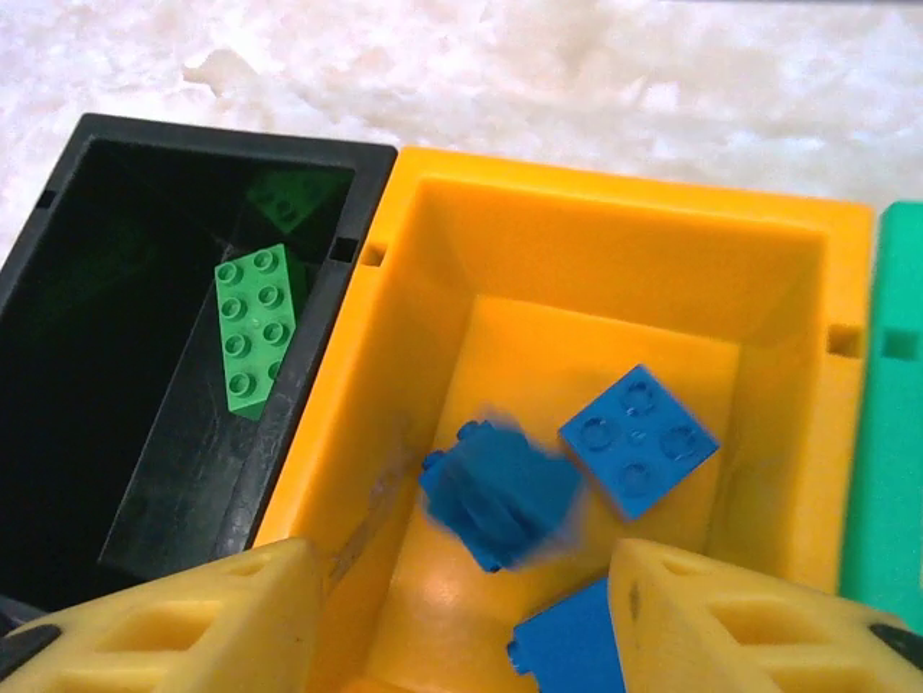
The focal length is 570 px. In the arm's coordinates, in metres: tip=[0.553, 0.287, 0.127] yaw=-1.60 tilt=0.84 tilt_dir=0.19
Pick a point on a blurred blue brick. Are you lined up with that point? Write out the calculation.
Blurred blue brick: at (501, 493)
Going straight down, the gripper lands at: (536, 566)
Offset right in the picture ~ -0.006 m
Offset up in the picture ~ 0.020 m
Picture right, in the arm's axes = (cos(yaw), sin(yaw)) = (cos(-1.60), sin(-1.60)) = (-0.029, -1.000)
Picture up, in the arm's axes = (-sin(yaw), cos(yaw)) = (1.000, -0.029)
Move = offset right * picture right + offset up * picture up = -0.006 * (-0.029, -1.000) + 0.020 * (1.000, -0.029) = (0.020, 0.005) m
Goal = tip + move = (0.553, 0.287) + (0.020, 0.005) = (0.573, 0.292) m
Length of the move = sqrt(0.020**2 + 0.005**2) = 0.021 m
Lined up (within 0.02 m)? 0.021 >= 0.02, so no
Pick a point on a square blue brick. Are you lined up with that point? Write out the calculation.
Square blue brick: at (638, 441)
Going straight down, the gripper lands at: (536, 566)
Offset right in the picture ~ 0.034 m
Offset up in the picture ~ 0.032 m
Picture right, in the arm's axes = (cos(yaw), sin(yaw)) = (cos(-1.60), sin(-1.60)) = (-0.029, -1.000)
Picture up, in the arm's axes = (-sin(yaw), cos(yaw)) = (1.000, -0.029)
Move = offset right * picture right + offset up * picture up = 0.034 * (-0.029, -1.000) + 0.032 * (1.000, -0.029) = (0.031, -0.035) m
Goal = tip + move = (0.553, 0.287) + (0.031, -0.035) = (0.584, 0.252) m
Length of the move = sqrt(0.031**2 + (-0.035)**2) = 0.047 m
Lined up (within 0.02 m)? 0.047 >= 0.02, so no
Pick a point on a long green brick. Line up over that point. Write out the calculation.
Long green brick: at (257, 329)
Going straight down, the gripper lands at: (536, 566)
Offset right in the picture ~ -0.102 m
Offset up in the picture ~ 0.085 m
Picture right, in the arm's axes = (cos(yaw), sin(yaw)) = (cos(-1.60), sin(-1.60)) = (-0.029, -1.000)
Picture up, in the arm's axes = (-sin(yaw), cos(yaw)) = (1.000, -0.029)
Move = offset right * picture right + offset up * picture up = -0.102 * (-0.029, -1.000) + 0.085 * (1.000, -0.029) = (0.088, 0.100) m
Goal = tip + move = (0.553, 0.287) + (0.088, 0.100) = (0.641, 0.387) m
Length of the move = sqrt(0.088**2 + 0.100**2) = 0.133 m
Lined up before the move (within 0.02 m)? 0.133 >= 0.02, so no
